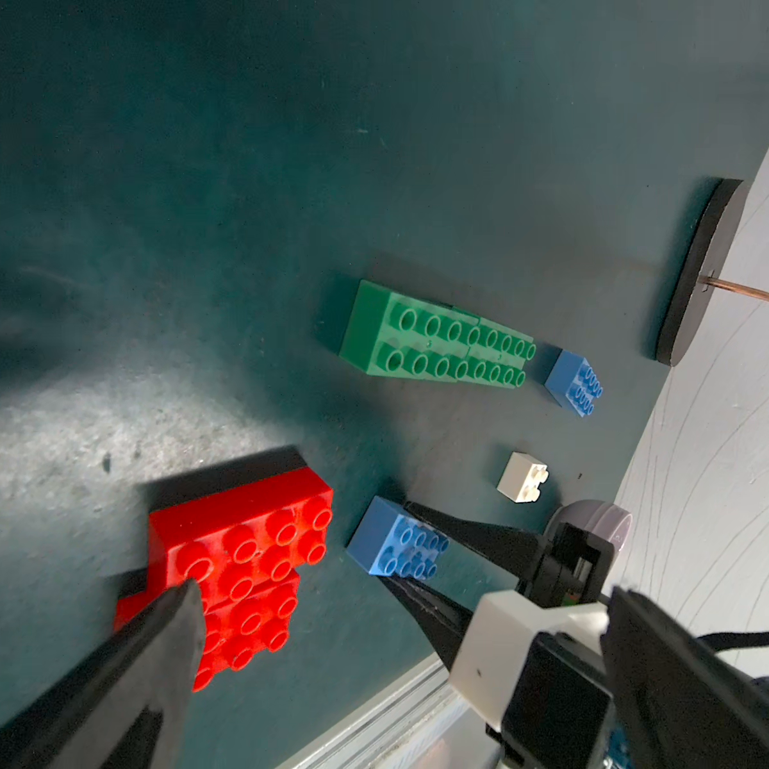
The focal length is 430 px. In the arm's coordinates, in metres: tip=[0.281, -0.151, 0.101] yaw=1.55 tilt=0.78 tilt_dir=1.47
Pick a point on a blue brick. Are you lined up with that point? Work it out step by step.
Blue brick: pixel (396, 546)
Spot straight below the gripper: (224, 430)
Offset right in the image: about 0.064 m
Offset up in the image: about -0.096 m
Image right, in the arm's axes = (cos(yaw), sin(yaw)) = (cos(1.55), sin(1.55)) = (0.021, 1.000)
Image up, in the arm's axes = (-sin(yaw), cos(yaw)) = (-1.000, 0.021)
Move = offset right * image right + offset up * image up = 0.064 * (0.021, 1.000) + (-0.096) * (-1.000, 0.021) = (0.097, 0.062) m
Goal = tip + move = (0.281, -0.151) + (0.097, 0.062) = (0.378, -0.089) m
Distance to move = sqrt(0.097^2 + 0.062^2) = 0.115 m
Lined up (within 0.02 m)? 0.115 >= 0.02, so no
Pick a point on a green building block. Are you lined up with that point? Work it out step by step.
Green building block: pixel (409, 338)
Spot straight below the gripper: (224, 430)
Offset right in the image: about 0.071 m
Offset up in the image: about 0.017 m
Image right, in the arm's axes = (cos(yaw), sin(yaw)) = (cos(1.55), sin(1.55)) = (0.021, 1.000)
Image up, in the arm's axes = (-sin(yaw), cos(yaw)) = (-1.000, 0.021)
Move = offset right * image right + offset up * image up = 0.071 * (0.021, 1.000) + 0.017 * (-1.000, 0.021) = (-0.016, 0.071) m
Goal = tip + move = (0.281, -0.151) + (-0.016, 0.071) = (0.265, -0.080) m
Distance to move = sqrt((-0.016)^2 + 0.071^2) = 0.073 m
Lined up (within 0.02 m)? 0.073 >= 0.02, so no
